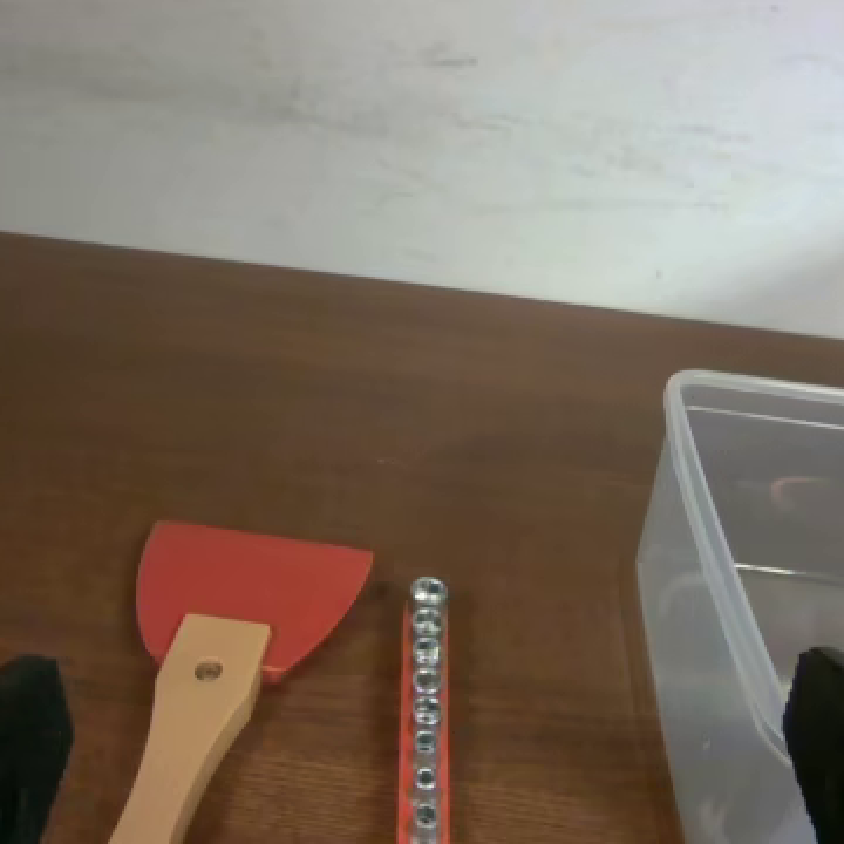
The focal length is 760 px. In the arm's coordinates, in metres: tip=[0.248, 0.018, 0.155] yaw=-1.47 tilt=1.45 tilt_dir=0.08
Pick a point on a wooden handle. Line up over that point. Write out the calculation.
Wooden handle: at (209, 669)
Spot straight below the gripper: below the picture
Error right in the picture ≈ -0.063 m
Error up in the picture ≈ 0.121 m
Picture right, in the arm's axes = (cos(yaw), sin(yaw)) = (cos(-1.47), sin(-1.47)) = (0.101, -0.995)
Picture up, in the arm's axes = (-sin(yaw), cos(yaw)) = (0.995, 0.101)
Move = error right × picture right + error up × picture up = -0.063 × (0.101, -0.995) + 0.121 × (0.995, 0.101) = (0.114, 0.075) m
Goal = tip + move = (0.248, 0.018) + (0.114, 0.075) = (0.362, 0.093) m
Length of the move = √(0.114² + 0.075²) = 0.136 m
Already lined up (within 0.02 m)? 0.136 ≥ 0.02, so no
